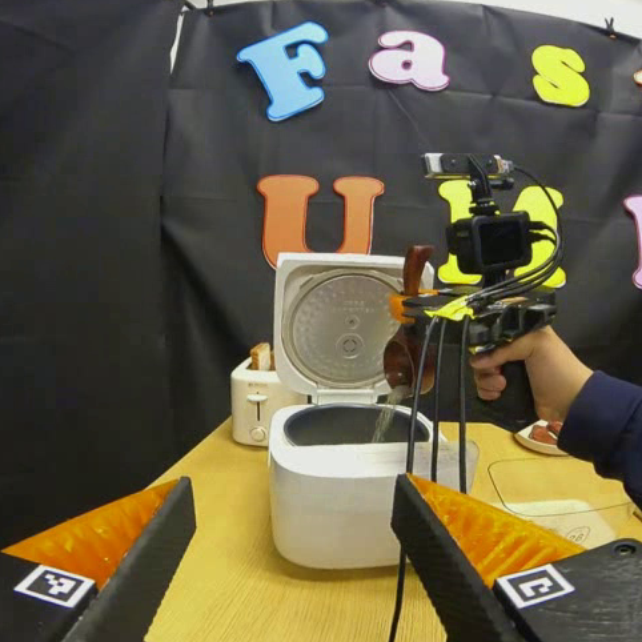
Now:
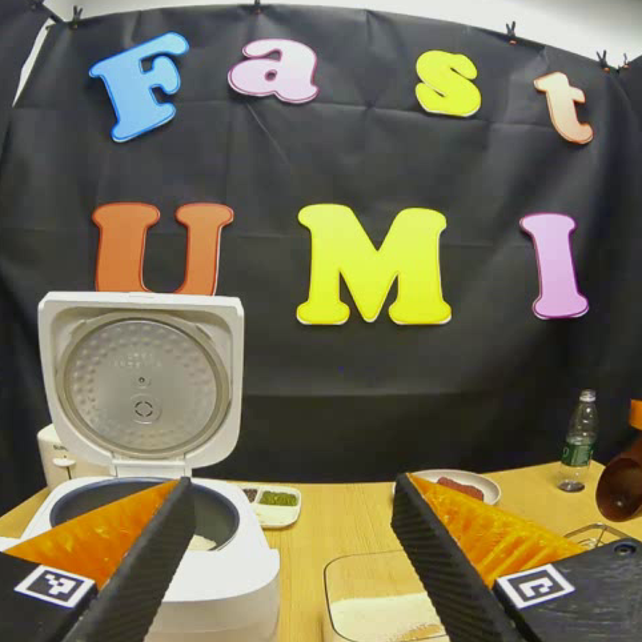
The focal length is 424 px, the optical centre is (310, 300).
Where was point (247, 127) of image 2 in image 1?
[389, 110]
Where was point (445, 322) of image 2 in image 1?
[560, 286]
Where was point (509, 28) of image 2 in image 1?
[608, 24]
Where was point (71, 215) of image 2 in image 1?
[236, 185]
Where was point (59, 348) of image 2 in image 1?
[288, 298]
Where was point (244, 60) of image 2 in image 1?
[381, 50]
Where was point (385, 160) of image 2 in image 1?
[511, 143]
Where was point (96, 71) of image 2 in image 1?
[243, 56]
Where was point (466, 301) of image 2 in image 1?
[578, 269]
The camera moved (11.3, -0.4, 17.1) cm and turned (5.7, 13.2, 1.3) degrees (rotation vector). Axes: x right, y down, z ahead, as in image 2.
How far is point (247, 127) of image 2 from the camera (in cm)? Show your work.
Match in image 1: (389, 110)
Lens distortion: too large to triangulate
Depth ≈ 94.4 cm
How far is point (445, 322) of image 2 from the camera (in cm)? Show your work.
Match in image 1: (560, 286)
Lens distortion: too large to triangulate
Depth ≈ 94.4 cm
